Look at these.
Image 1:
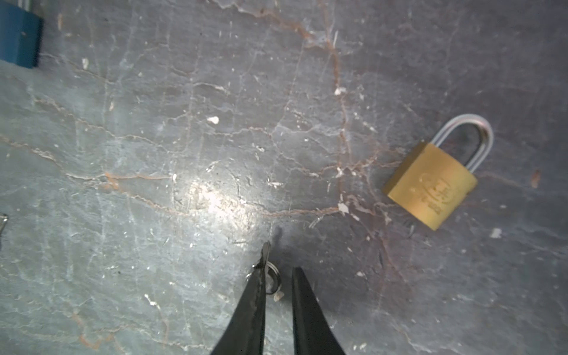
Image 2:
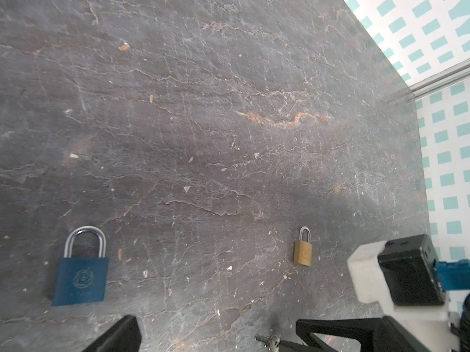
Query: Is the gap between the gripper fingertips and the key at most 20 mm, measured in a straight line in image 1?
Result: Yes.
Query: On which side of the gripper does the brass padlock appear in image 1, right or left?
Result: right
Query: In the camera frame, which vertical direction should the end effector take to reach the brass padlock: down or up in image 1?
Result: up
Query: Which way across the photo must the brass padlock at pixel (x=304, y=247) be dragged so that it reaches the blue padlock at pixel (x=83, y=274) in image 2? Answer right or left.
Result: left
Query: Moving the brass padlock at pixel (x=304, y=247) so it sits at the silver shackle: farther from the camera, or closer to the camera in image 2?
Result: closer
